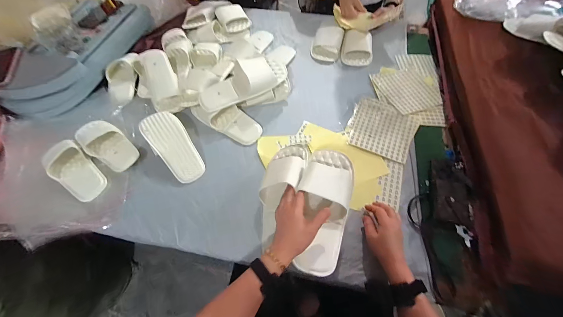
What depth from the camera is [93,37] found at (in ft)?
2.687

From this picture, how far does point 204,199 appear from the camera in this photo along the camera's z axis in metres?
0.592

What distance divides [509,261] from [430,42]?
29.84 inches

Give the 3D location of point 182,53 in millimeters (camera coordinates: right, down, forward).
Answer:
(-347, -365, 835)

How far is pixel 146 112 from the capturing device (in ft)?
2.371

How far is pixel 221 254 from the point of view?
54.1 cm

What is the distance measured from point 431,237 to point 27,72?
114.9cm

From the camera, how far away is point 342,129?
0.686 metres

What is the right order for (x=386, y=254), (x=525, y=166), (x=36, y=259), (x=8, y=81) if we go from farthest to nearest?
(x=36, y=259), (x=8, y=81), (x=525, y=166), (x=386, y=254)

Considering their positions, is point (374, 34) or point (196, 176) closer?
point (196, 176)

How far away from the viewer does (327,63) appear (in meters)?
0.826

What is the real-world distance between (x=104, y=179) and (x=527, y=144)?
1030mm

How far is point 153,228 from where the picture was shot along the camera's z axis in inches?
22.11

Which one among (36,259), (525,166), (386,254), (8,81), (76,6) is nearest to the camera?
(386,254)

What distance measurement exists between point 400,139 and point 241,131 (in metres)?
0.449

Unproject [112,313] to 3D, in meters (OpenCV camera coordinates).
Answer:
(-0.727, 0.665, 1.032)

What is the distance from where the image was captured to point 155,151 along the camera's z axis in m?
0.626

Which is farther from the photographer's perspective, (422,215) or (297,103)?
(297,103)

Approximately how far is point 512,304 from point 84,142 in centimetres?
145.9

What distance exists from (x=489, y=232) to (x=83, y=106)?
113.0cm

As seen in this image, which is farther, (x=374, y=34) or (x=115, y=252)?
(x=115, y=252)

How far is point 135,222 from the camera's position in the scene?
56.2 cm

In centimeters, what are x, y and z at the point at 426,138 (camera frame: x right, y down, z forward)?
(39.2, -5.3, 64.9)
